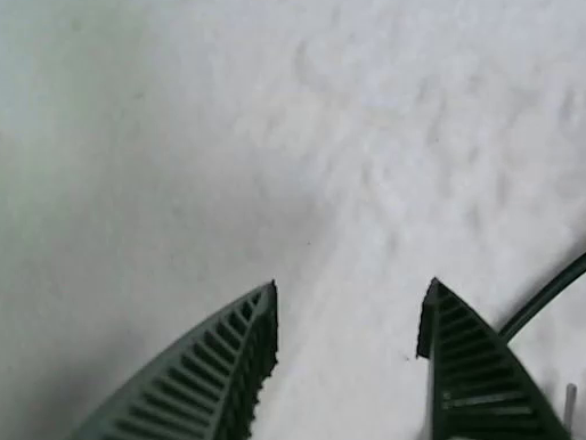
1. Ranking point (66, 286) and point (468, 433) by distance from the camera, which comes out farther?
point (66, 286)
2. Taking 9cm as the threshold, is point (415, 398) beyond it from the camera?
yes
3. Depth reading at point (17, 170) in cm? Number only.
19
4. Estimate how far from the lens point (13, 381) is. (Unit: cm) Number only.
18
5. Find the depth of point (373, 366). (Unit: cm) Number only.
17
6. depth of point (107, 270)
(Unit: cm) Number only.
18
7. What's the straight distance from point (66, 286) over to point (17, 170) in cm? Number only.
5
